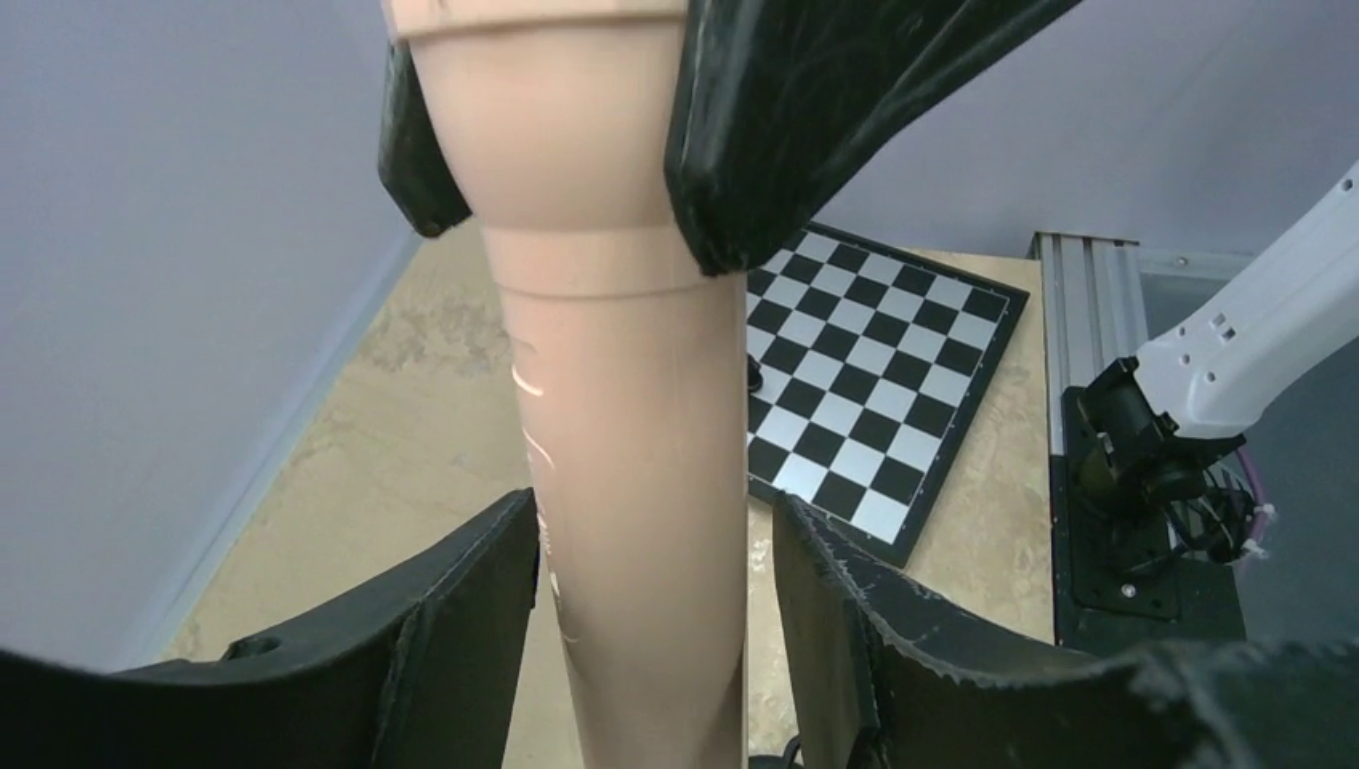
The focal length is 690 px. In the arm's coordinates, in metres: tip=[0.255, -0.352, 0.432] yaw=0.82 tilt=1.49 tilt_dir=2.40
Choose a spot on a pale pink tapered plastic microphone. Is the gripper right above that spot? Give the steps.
Pale pink tapered plastic microphone: at (641, 481)
Where the gripper would land: (653, 503)
Offset right in the picture ≈ 0.008 m
Offset up in the picture ≈ -0.024 m, after correcting for the viewing angle (in raw pixels, the point is above the landing spot)
Picture right, in the arm's axes = (cos(yaw), sin(yaw)) = (cos(0.82), sin(0.82)) = (0.682, 0.731)
Picture up, in the arm's axes = (-sin(yaw), cos(yaw)) = (-0.731, 0.682)
Move = offset right × picture right + offset up × picture up = 0.008 × (0.682, 0.731) + (-0.024) × (-0.731, 0.682) = (0.023, -0.011) m
Goal = tip + move = (0.255, -0.352) + (0.023, -0.011) = (0.278, -0.363) m
Length of the move = √(0.023² + (-0.011)²) = 0.025 m
Lined up (within 0.02 m)? 0.025 ≥ 0.02, so no
